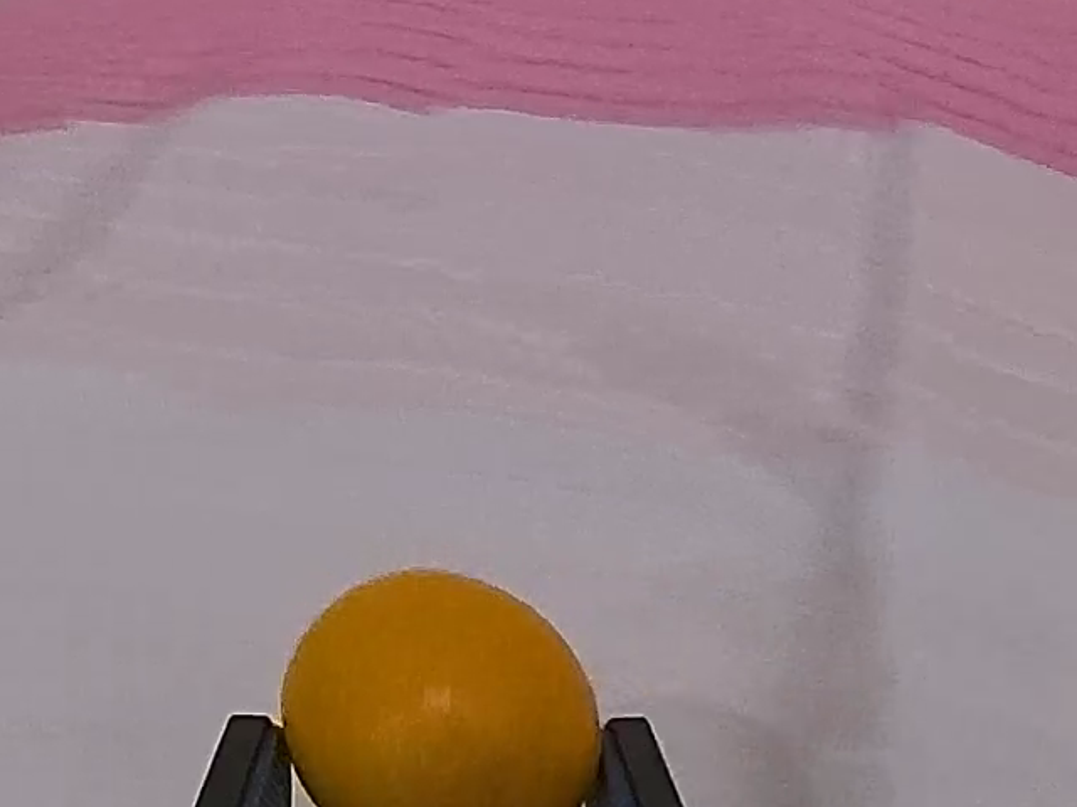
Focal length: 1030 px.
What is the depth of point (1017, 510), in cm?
17.4
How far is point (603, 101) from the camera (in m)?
0.304
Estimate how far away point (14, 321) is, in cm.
28.7
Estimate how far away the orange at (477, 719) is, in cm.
11.7
